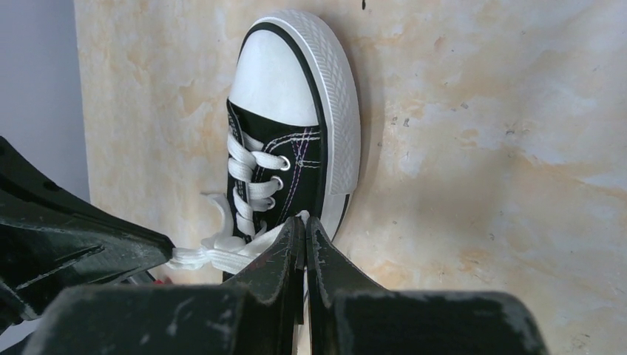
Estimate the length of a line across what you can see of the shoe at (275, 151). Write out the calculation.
Actual span ~ 7.8 cm
Opposite edges: (228, 136), (356, 179)
Span in the image = sqrt((356 - 228)**2 + (179 - 136)**2) = 135 px
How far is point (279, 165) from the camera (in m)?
0.178
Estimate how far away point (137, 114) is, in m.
0.372
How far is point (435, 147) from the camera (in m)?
0.155
